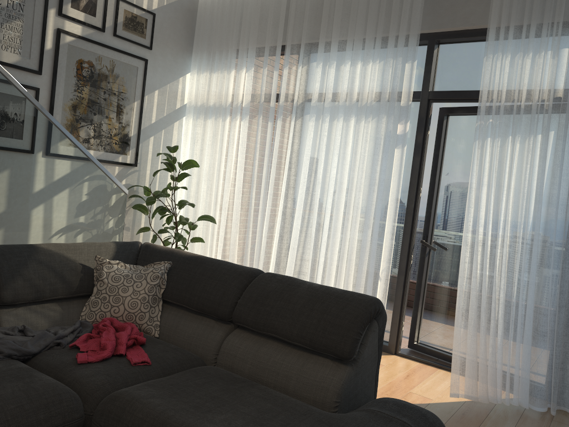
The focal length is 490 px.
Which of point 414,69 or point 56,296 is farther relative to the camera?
point 414,69

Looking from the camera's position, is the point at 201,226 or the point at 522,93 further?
the point at 201,226

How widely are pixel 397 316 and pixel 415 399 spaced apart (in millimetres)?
883

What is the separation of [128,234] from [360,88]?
2492 millimetres

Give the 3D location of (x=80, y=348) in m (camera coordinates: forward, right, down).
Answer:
(2.09, -0.86, 0.57)

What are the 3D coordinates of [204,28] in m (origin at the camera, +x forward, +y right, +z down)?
(4.78, -0.78, -1.79)

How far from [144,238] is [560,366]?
141 inches

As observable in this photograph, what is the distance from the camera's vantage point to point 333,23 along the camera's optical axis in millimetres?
4127

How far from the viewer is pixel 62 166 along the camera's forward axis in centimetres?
278

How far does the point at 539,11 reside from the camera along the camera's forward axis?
122 inches

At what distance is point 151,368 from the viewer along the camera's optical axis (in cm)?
203

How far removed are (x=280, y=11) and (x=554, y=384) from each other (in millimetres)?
3591

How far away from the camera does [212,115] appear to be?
4.69 metres

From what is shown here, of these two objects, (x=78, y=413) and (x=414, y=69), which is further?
(x=414, y=69)

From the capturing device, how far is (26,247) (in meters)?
2.43

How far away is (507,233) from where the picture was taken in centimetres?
311

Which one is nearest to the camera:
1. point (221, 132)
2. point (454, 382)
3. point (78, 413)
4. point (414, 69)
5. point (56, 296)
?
point (78, 413)

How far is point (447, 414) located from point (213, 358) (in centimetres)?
149

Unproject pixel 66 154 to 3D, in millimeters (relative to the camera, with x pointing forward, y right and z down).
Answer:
(2787, -1233, -335)

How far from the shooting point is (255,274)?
8.18 feet

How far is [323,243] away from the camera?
3996 mm

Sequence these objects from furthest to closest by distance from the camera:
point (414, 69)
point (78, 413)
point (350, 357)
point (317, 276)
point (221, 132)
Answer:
point (221, 132)
point (317, 276)
point (414, 69)
point (350, 357)
point (78, 413)

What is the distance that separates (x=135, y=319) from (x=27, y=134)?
114cm
